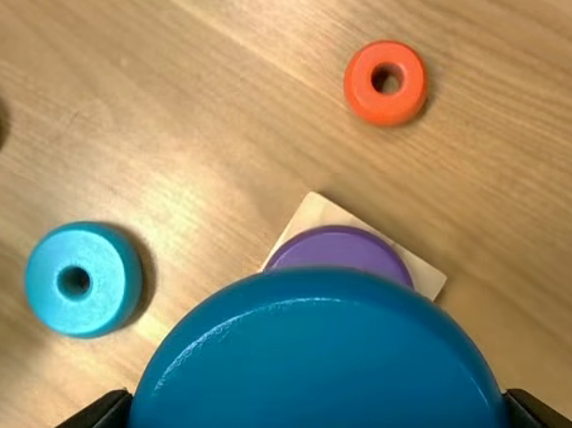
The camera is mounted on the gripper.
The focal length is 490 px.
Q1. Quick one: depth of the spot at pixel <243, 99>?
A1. 276 mm.

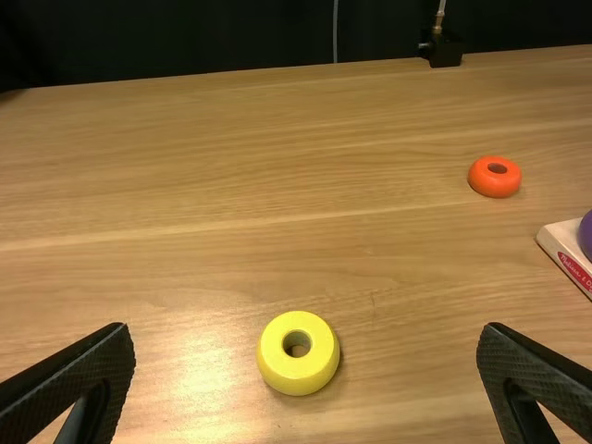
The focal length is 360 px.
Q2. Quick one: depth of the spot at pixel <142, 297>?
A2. 259 mm.

